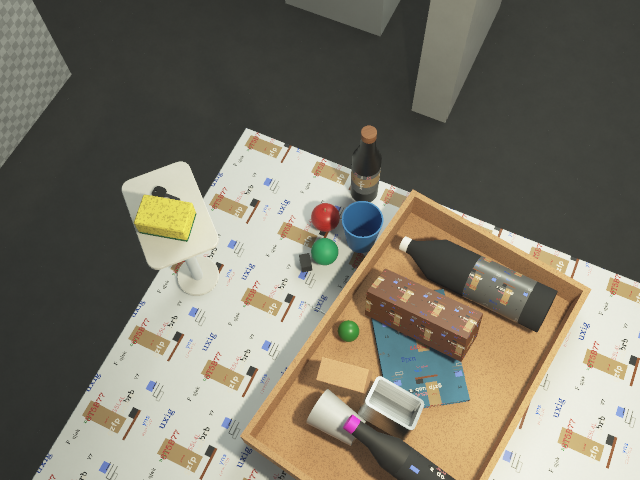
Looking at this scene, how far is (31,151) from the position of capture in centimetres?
266.7

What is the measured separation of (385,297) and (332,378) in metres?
0.18

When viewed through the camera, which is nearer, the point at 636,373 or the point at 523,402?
the point at 523,402

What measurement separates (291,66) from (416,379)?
70.50 inches

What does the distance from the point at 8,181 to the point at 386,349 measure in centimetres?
184.7

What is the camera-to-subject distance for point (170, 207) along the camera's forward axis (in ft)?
3.78

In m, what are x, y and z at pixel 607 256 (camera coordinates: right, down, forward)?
(1.004, 0.058, 2.447)

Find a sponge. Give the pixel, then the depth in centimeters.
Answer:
(165, 218), 114.5 centimeters

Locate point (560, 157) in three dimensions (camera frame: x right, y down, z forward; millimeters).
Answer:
(899, -309, 2619)

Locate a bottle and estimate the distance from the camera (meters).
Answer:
(482,281), 1.329 meters

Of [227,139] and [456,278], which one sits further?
[227,139]

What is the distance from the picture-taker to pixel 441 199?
2.55 metres

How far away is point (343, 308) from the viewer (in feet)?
4.61

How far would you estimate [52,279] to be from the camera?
244.3cm

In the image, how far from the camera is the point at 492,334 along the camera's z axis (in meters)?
1.39

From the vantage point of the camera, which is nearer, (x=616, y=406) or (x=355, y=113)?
(x=616, y=406)

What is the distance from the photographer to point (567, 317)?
134.6cm

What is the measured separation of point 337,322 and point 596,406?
518mm

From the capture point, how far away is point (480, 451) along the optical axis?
1296mm
